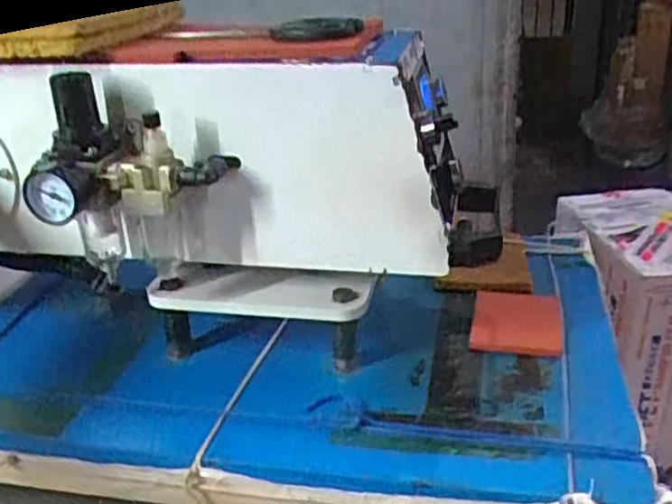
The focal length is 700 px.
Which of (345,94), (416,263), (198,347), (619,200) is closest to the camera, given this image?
(345,94)

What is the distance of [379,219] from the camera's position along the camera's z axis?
21.22 inches

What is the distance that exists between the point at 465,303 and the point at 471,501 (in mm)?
256

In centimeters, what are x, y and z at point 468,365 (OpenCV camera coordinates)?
(11.6, 9.9, 61.4)

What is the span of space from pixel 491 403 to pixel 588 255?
295 millimetres

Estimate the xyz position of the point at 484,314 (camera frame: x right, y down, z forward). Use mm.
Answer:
(140, 59, 660)

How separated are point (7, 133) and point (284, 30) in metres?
0.237

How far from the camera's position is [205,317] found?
61.2 cm

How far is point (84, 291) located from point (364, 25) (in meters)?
0.399

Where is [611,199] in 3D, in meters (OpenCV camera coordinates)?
(0.761, -0.146, 1.933)

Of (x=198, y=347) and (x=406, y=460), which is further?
(x=198, y=347)

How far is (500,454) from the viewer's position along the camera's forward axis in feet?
1.651

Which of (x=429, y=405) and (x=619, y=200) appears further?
(x=619, y=200)

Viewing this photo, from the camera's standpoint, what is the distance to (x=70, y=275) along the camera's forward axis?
28.63 inches

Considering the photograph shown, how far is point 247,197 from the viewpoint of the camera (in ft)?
1.790

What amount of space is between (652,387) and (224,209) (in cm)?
150.4

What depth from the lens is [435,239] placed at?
54.4 centimetres

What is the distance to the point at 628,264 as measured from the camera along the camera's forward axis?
1578 mm

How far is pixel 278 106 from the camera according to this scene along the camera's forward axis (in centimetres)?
52.7

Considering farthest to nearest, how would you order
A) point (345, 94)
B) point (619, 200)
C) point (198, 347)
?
point (619, 200), point (198, 347), point (345, 94)

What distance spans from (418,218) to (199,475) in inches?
9.98

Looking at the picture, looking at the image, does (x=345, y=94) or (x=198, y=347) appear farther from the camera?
(x=198, y=347)

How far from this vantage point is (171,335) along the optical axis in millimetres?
647
